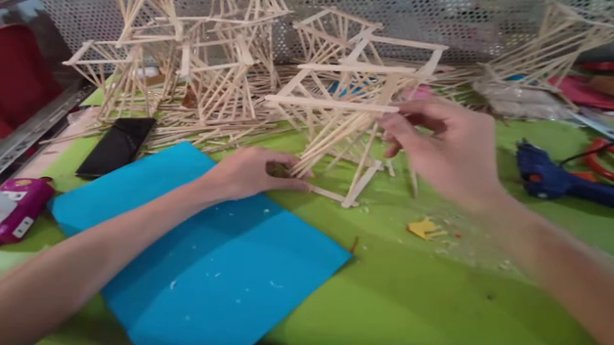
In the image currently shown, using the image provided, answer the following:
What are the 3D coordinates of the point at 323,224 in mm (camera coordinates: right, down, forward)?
(14, 75, 368)

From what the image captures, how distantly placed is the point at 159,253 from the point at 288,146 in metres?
0.254

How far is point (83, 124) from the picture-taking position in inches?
18.13

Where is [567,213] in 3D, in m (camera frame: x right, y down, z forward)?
(0.276, 0.055, 0.425)

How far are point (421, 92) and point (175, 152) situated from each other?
47.4cm

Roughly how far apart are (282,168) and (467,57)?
53.5 cm

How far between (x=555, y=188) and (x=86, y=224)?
53.7cm

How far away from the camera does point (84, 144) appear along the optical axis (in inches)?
16.80

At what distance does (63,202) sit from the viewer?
1.101 ft

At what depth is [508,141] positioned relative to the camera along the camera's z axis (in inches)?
20.51

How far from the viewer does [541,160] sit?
0.458 metres

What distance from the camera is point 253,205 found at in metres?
0.375

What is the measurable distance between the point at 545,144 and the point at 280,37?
51.2 centimetres

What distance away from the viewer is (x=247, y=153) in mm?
346

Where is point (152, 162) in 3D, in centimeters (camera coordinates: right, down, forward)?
(-21.2, -1.6, 39.1)

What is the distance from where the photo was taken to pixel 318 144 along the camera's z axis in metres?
0.374

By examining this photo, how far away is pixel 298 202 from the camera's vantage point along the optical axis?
0.388 meters
